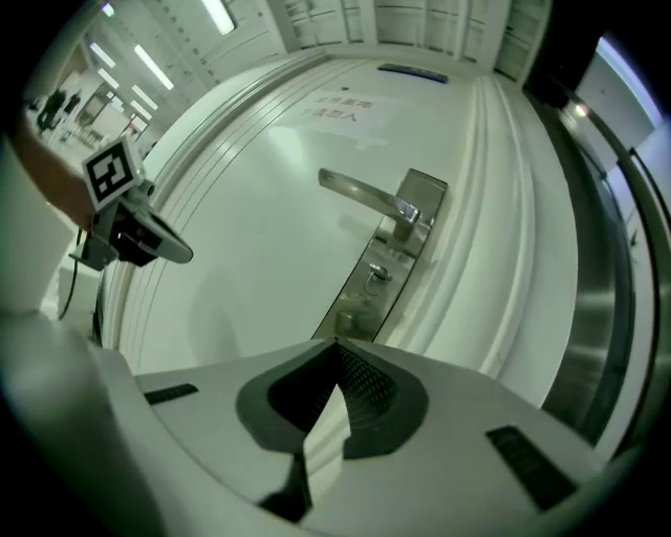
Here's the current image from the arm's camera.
**Compute the norm of the vector from the spot at pixel 397,257 to the spot at pixel 232,190. (Unit: centimetres) A rough figure will do. Reply in plain English.**
The direct distance between the spot at pixel 397,257 and the spot at pixel 232,190 works out to 38 cm.

**I'm checking: the spot at pixel 291,156 further than 20 cm from the camera? Yes or no?**
Yes.

**What is the depth separation between the spot at pixel 397,257 and the spot at pixel 232,190, the farther of the two (centimetres)? A rough figure will do. Reply in plain English.**
From the viewpoint, the spot at pixel 232,190 is farther than the spot at pixel 397,257 by approximately 10 cm.

